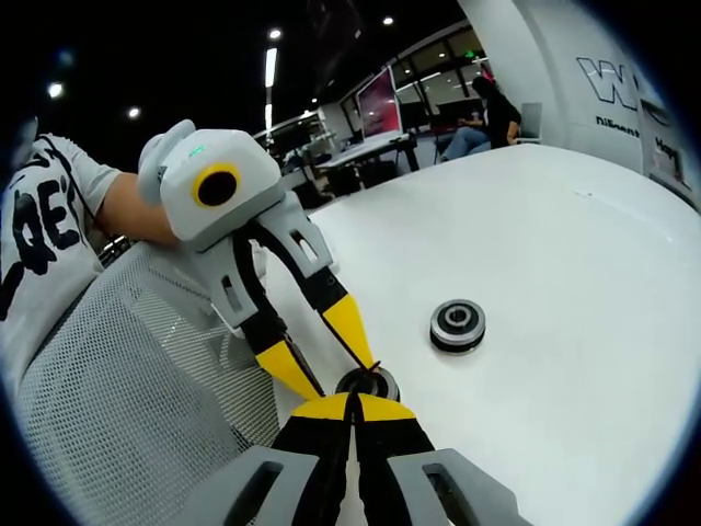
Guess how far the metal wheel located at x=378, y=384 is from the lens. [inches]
Roughly 5.3 in from the viewpoint.
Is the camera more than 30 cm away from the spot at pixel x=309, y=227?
nope
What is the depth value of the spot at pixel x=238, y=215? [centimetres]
About 13.0 cm from the camera.
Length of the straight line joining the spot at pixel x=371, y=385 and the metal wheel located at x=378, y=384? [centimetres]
Roughly 0.4 cm.
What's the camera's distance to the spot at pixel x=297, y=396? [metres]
The spot at pixel x=297, y=396 sits about 0.167 m away.
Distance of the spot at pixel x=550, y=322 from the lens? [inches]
It's 5.2 in away.
